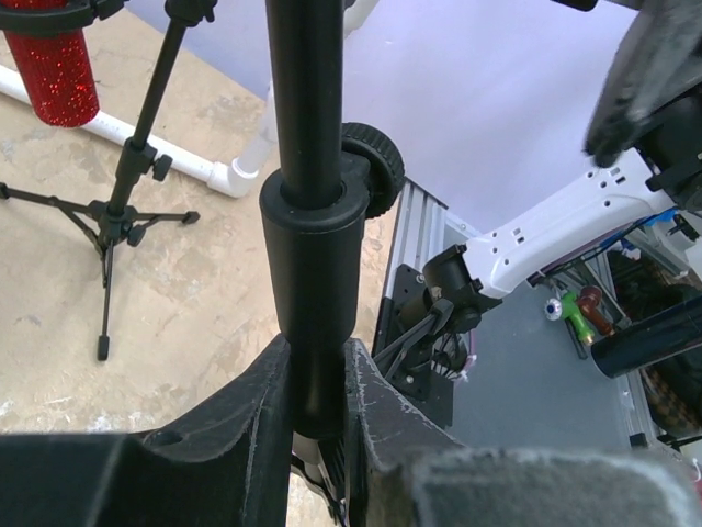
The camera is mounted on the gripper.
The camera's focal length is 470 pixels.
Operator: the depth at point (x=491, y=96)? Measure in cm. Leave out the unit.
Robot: 70.6
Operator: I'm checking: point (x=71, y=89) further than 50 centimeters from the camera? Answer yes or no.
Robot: no
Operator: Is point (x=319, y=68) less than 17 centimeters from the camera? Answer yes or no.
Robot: yes
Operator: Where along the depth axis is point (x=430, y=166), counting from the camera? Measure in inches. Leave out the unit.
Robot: 31.8
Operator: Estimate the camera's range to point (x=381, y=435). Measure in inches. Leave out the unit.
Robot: 2.9
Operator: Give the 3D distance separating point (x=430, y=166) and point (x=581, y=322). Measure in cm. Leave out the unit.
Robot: 39.0
